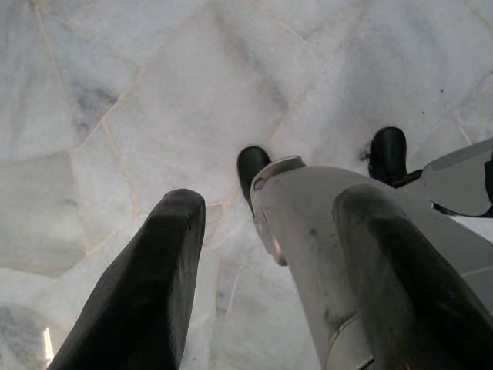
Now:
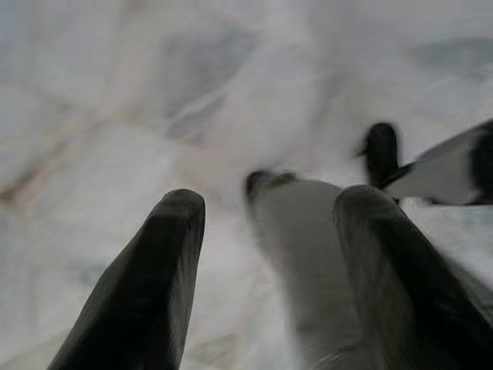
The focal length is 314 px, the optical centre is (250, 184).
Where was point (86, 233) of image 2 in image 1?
[99, 56]
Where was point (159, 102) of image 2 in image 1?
out of view
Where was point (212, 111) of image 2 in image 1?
out of view
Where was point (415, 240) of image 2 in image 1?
on the gripper
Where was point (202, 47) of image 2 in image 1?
out of view
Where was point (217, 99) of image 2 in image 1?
out of view
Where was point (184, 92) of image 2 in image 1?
out of view
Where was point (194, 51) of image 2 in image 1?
out of view
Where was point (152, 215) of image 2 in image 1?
on the gripper
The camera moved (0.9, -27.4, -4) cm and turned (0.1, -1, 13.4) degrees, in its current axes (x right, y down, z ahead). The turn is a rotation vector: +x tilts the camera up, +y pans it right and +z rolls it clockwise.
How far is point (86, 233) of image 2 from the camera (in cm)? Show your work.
Same point in image 1: (99, 56)
Lens distortion: small
Corrected for the turn = (99, 56) rotated by (-0.1, 1, -13.4) degrees = (81, 95)
Parallax in y = 95 − 233 = -138 px
Pixels from centre = 95 − 184 = -89 px
Depth = (focal length × move down − pixels from centre × move ahead) ÷ parallax = (314 × (-27.4) − (-89) × (-4)) ÷ (-138) = (-8603.6 − 356) ÷ (-138) = -8959.6 ÷ (-138) = 64.9 cm
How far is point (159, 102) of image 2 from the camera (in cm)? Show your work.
Same point in image 1: out of view, so can't triangulate
Depth ≈ 60.5 cm
